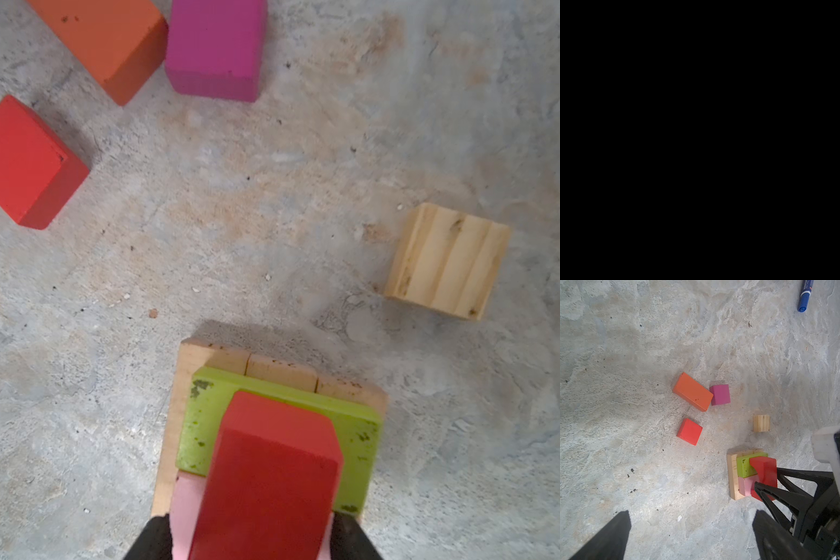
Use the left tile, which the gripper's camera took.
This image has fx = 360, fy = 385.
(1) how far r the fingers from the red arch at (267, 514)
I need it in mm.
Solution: 17 mm
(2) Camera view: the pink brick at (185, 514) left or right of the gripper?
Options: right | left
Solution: left
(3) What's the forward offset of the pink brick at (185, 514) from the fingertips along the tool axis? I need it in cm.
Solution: 1.8 cm
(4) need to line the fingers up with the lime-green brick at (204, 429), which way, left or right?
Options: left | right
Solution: left
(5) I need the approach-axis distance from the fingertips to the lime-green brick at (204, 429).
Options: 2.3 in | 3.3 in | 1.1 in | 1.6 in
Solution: 1.1 in
